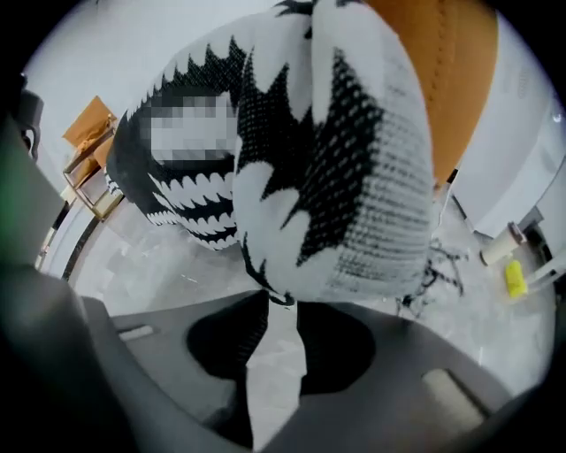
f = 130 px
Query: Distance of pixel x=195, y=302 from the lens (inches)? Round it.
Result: about 11 inches
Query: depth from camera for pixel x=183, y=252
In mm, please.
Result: about 361 millimeters
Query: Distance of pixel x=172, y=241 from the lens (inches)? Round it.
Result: about 15 inches
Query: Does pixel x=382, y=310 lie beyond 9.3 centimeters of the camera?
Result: yes
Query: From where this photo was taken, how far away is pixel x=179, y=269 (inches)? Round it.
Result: about 13 inches
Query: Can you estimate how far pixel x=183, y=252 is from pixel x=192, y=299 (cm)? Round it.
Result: about 16 centimeters
